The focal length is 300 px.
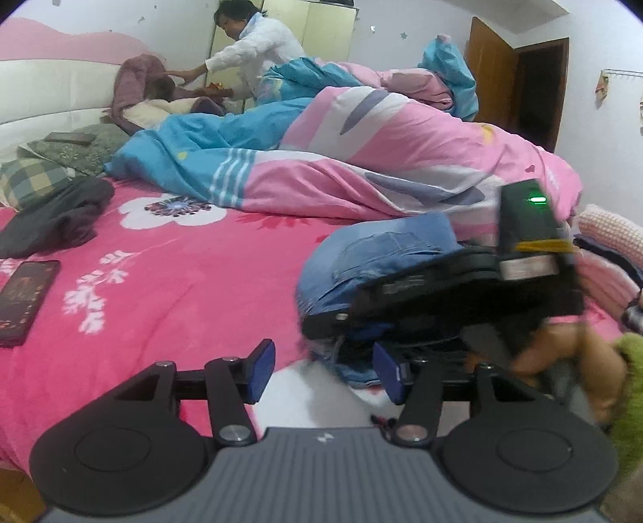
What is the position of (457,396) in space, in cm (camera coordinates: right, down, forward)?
(4.4, 4.0, 8.6)

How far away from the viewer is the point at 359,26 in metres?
1.962

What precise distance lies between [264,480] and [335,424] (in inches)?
7.16

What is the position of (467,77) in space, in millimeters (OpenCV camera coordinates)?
(384, -526, 609)

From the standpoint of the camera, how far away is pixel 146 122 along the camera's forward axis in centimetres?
81.6

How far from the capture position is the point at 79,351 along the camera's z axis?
7.79 inches

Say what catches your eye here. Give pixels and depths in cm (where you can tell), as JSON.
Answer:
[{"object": "quilt", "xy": [362, 169], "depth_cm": 59.4}, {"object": "bed", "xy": [181, 282], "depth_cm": 33.9}, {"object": "phone", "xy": [24, 298]}, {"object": "dark garment", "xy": [56, 217]}]

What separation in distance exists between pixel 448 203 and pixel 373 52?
2396 mm

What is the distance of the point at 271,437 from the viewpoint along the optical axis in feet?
0.199

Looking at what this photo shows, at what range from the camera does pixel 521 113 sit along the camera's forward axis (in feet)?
6.370

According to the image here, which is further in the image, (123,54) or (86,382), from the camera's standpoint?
(123,54)

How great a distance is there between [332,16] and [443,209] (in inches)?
82.72

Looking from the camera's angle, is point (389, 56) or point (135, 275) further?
point (389, 56)

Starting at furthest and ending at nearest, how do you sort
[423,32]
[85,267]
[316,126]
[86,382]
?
[423,32] > [316,126] > [85,267] > [86,382]

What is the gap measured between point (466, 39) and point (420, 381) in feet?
10.436

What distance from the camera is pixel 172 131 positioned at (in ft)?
2.190

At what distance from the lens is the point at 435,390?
0.079 meters

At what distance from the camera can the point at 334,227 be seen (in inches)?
22.91
